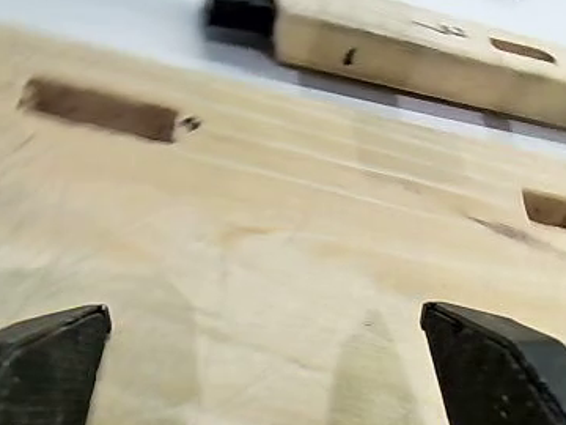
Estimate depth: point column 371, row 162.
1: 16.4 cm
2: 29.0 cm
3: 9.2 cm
1: 16.4 cm
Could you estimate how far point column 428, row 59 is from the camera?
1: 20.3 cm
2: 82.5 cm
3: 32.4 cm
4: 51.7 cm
1: 20.3 cm
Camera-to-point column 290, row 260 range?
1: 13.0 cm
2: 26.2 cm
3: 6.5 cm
1: 13.0 cm
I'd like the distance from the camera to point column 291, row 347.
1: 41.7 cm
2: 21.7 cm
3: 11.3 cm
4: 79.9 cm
3: 11.3 cm
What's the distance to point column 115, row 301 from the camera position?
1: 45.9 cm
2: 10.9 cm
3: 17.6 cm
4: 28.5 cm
2: 10.9 cm
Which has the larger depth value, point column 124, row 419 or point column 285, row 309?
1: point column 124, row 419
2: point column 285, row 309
2: point column 285, row 309
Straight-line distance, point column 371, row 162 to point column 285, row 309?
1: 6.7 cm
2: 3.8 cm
1: 6.7 cm
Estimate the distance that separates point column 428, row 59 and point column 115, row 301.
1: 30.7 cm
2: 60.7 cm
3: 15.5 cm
3: 15.5 cm
